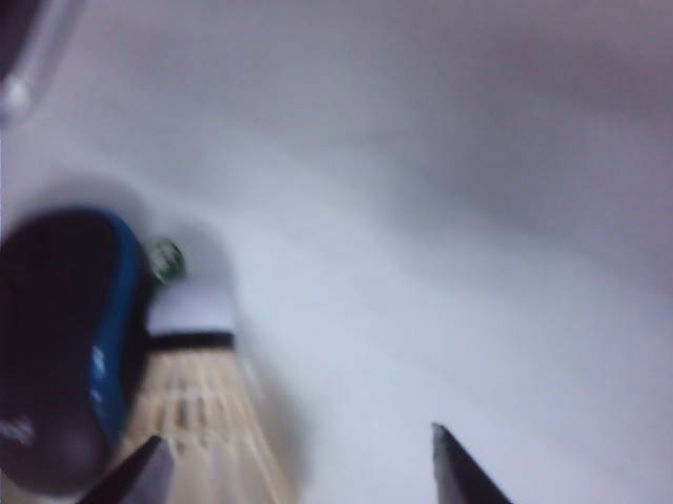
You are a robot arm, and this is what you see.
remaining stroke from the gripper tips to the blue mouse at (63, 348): 4 cm
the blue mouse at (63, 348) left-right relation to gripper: Left
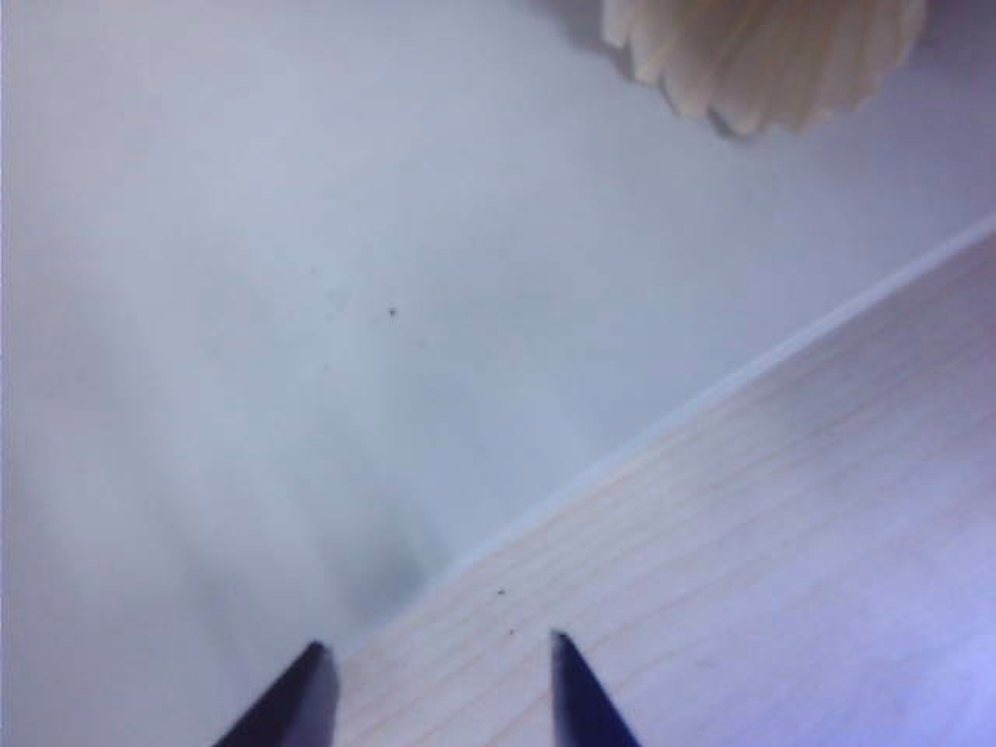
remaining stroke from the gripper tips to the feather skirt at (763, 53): 11 cm
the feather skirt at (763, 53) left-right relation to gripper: Right
